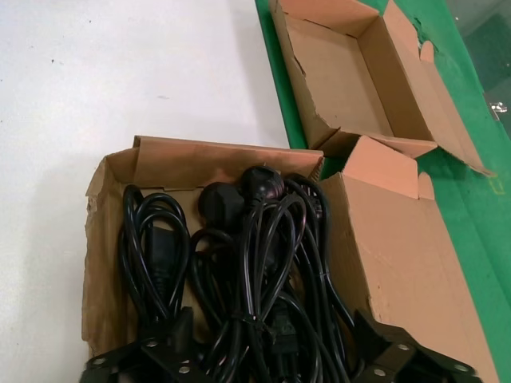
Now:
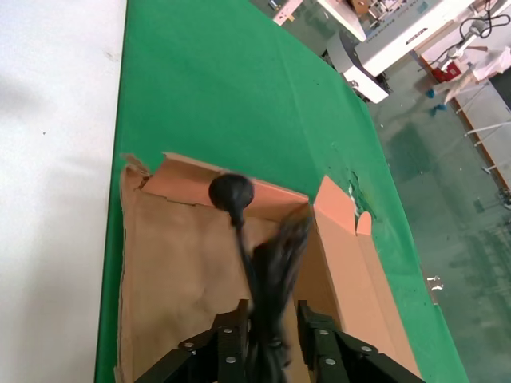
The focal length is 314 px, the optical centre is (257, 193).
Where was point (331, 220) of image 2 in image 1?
[397, 37]
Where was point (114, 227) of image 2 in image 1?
[265, 27]
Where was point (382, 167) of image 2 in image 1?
[446, 18]
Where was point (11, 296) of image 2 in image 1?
[233, 47]
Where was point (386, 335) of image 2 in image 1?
[447, 121]
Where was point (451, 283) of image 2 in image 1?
out of view
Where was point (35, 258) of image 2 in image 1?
[236, 35]
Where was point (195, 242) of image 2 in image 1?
[308, 40]
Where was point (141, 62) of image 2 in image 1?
out of view
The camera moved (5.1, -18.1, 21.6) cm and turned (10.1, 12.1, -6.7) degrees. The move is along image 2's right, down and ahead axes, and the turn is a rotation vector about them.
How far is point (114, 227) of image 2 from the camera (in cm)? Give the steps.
Same point in image 1: (265, 27)
Lens distortion: small
Corrected for the turn = (265, 27) rotated by (-10.1, -12.1, 6.7) degrees = (215, 89)
Shift in y = 89 - 227 = -138 px
Pixels from centre = 89 - 193 = -104 px
Depth = (focal length * move down - pixels from centre * move ahead) / shift = (314 * (-18.1) - (-104) * 21.6) / (-138) = (-5683.4 - (-2246.4)) / (-138) = -3437 / (-138) = 24.9 cm
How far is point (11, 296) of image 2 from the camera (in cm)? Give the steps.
Same point in image 1: (233, 47)
Lens distortion: small
Corrected for the turn = (233, 47) rotated by (-10.1, -12.1, 6.7) degrees = (182, 101)
Shift in y = 101 - 296 = -195 px
Pixels from centre = 101 - 193 = -92 px
Depth = (focal length * move down - pixels from centre * move ahead) / shift = (314 * (-18.1) - (-92) * 21.6) / (-195) = (-5683.4 - (-1987.2)) / (-195) = -3696.2 / (-195) = 19.0 cm
